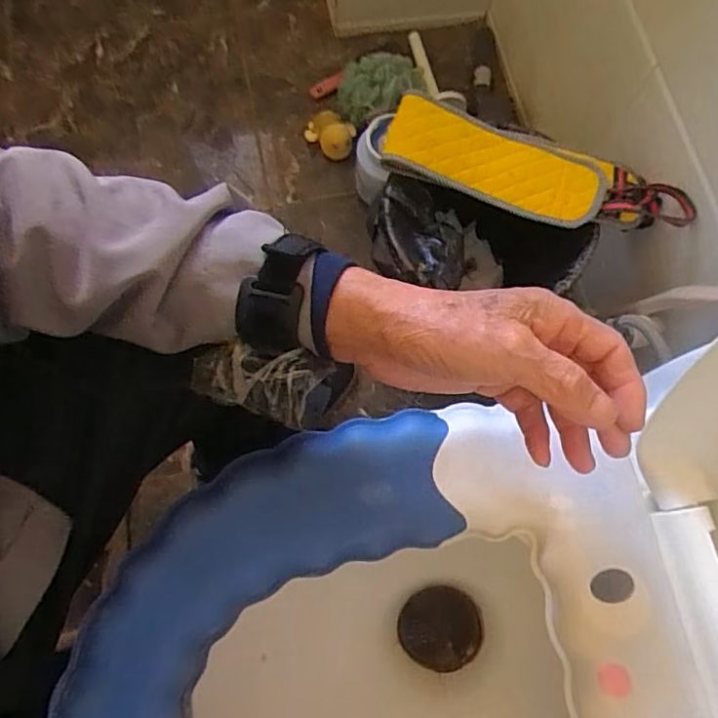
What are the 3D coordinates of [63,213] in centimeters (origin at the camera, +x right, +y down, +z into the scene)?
(-16.2, -8.0, 31.2)

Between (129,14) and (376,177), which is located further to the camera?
(129,14)

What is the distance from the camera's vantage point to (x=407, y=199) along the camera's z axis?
0.640m

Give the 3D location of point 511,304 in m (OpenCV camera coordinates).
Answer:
(0.077, -0.027, 0.287)

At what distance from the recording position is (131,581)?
38.0 centimetres

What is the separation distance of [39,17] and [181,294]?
0.965m

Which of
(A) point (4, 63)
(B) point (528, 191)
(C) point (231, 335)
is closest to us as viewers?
(C) point (231, 335)

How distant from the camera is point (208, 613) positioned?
38.0 cm

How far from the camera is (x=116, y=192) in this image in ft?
1.038

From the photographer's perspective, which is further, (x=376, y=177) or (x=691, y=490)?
(x=376, y=177)

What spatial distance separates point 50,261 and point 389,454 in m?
0.240

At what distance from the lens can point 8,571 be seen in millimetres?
370

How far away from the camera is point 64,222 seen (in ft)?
1.023

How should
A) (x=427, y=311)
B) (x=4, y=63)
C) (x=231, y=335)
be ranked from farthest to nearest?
(x=4, y=63)
(x=231, y=335)
(x=427, y=311)

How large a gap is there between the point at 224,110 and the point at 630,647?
0.952 metres

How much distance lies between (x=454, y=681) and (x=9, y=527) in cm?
42.6

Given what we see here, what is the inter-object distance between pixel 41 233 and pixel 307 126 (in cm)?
69.8

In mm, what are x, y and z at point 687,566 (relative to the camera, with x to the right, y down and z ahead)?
(212, 134, 366)

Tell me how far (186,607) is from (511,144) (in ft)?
1.871

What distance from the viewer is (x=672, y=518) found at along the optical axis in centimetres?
37.3

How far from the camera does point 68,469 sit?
0.539m

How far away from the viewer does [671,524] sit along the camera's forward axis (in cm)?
37.3
